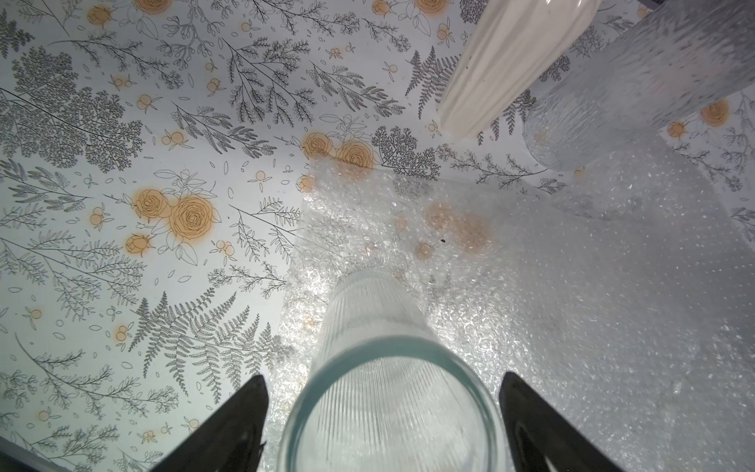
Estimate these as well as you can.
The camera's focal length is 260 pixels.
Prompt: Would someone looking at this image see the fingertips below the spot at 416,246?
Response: Yes.

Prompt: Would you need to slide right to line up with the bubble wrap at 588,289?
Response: yes

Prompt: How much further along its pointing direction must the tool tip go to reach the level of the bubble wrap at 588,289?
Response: Approximately 7.0 inches.

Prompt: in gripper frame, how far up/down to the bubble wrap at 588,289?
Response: 3.6 inches down.

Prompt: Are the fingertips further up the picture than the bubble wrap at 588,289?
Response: No.

